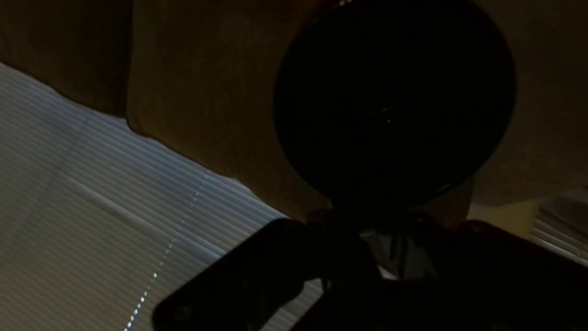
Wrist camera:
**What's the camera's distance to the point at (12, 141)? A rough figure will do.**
1.07m

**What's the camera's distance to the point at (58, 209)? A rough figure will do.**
1.01m

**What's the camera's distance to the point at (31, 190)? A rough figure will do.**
1.04m

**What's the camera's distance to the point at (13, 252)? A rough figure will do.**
1.01m

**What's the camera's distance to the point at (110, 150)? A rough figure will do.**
1.01m

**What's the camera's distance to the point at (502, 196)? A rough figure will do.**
0.56m

